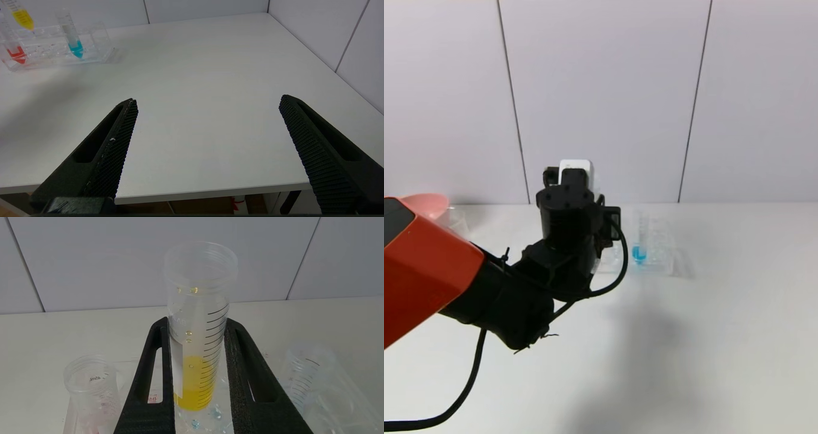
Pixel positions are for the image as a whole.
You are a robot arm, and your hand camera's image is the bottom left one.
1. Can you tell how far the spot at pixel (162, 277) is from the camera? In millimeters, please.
Around 379 mm.
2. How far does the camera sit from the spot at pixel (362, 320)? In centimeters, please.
About 43.6 cm.
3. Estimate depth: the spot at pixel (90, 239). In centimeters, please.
31.8 cm, roughly.
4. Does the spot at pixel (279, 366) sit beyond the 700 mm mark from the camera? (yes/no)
No.
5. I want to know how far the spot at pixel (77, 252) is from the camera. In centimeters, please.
The spot at pixel (77, 252) sits about 32.6 cm away.
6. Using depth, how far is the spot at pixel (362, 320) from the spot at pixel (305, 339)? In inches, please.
Estimated: 5.0 in.
